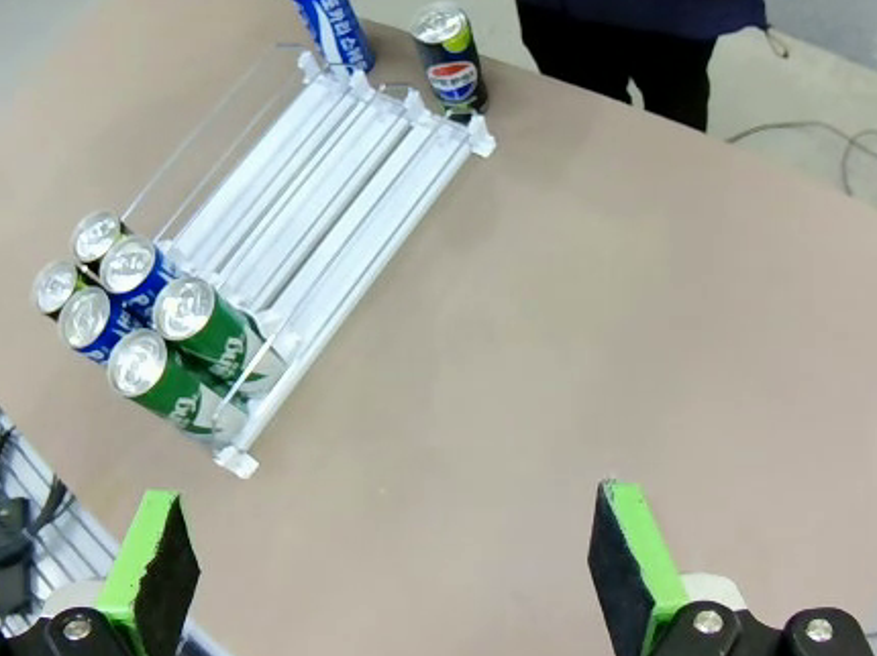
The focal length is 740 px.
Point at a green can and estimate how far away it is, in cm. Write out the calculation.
Pixel: (196, 320)
Endpoints: (197, 361), (240, 312)
Size in the image = sqrt((240 - 197)^2 + (361 - 312)^2) = 65 px
Real size: about 4.9 cm
Distance from the camera = focal length * real size / size in the image = 740 * 4.9 / 65 = 55.8 cm
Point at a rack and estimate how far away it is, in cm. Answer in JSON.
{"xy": [311, 174], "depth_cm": 72.5}
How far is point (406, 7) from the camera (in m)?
2.121
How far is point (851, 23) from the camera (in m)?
1.681
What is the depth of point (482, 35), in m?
1.985
